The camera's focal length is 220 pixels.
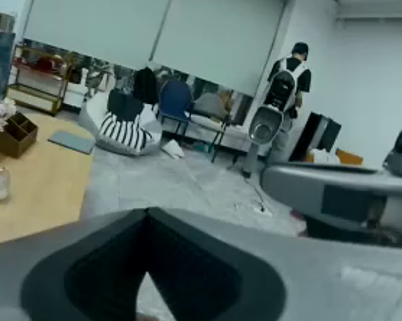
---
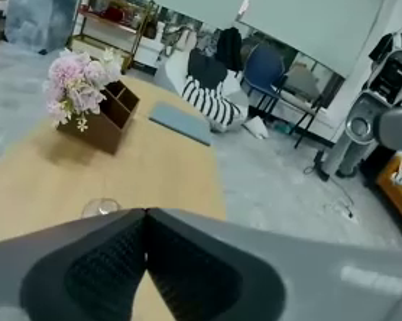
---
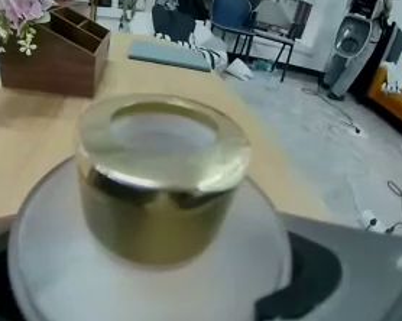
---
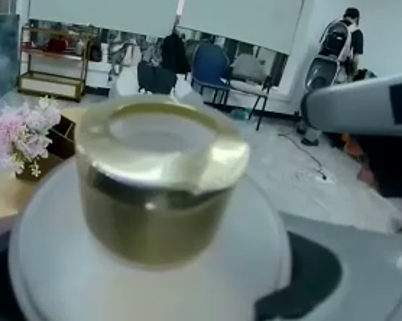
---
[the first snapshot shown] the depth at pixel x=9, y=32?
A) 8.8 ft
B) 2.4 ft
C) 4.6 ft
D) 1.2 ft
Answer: C
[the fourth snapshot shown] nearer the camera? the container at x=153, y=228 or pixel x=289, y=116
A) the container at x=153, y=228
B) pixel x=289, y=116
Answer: A
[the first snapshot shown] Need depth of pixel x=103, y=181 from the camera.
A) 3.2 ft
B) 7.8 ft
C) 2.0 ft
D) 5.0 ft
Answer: D
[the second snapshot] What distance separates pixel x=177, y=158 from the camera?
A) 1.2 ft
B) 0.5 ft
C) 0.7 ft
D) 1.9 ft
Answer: D
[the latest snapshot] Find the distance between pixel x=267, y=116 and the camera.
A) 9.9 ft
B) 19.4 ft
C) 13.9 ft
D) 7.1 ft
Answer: A
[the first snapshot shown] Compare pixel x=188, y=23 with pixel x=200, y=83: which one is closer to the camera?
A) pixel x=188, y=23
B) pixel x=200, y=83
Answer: A
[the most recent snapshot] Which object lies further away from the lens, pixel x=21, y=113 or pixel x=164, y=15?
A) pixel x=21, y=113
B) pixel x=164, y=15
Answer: B
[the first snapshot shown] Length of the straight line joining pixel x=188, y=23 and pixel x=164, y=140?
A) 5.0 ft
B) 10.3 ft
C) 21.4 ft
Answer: A
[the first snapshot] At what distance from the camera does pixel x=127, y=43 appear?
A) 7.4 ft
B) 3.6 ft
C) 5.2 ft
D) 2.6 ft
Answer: A
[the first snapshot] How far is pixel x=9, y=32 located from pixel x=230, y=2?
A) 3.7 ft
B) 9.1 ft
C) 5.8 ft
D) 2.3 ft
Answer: B
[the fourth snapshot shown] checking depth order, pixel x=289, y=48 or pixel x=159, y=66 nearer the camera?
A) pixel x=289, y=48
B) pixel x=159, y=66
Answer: B
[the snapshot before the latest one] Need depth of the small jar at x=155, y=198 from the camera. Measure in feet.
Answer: 0.2 ft.
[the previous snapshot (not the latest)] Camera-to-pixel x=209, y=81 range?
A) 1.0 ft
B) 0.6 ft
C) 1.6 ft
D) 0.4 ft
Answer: C
